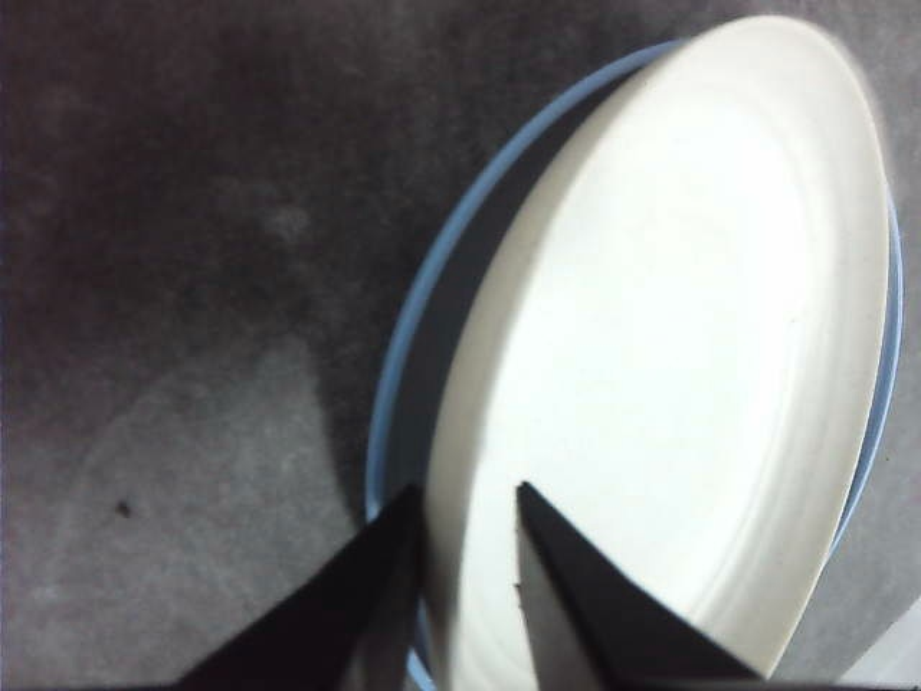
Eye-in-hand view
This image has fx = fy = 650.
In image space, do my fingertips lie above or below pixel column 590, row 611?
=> above
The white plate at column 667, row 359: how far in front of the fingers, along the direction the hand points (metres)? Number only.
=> 0.07
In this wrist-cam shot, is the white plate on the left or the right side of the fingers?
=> right
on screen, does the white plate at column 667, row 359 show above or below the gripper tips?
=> above
